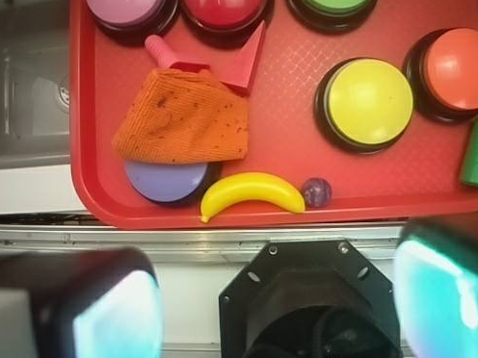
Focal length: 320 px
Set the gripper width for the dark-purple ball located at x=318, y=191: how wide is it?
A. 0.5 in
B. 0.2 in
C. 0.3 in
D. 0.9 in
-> D
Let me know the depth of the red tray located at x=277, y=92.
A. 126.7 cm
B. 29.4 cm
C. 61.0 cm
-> B
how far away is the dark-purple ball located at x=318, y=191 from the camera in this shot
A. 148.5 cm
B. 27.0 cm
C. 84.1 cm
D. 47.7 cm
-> B
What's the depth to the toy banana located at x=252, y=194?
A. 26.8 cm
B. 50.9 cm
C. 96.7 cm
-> A
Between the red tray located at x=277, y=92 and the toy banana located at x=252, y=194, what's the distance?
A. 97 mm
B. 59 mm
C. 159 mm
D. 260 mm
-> A
